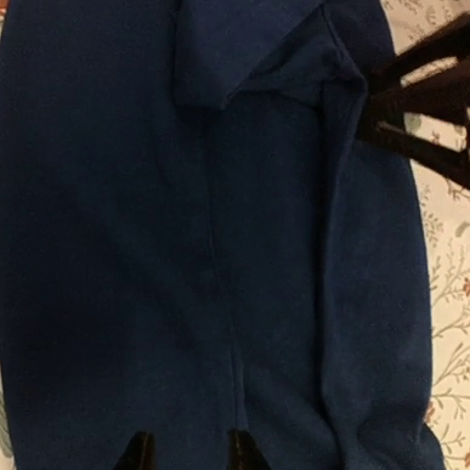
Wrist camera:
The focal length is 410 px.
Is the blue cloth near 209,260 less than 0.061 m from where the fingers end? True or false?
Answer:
false
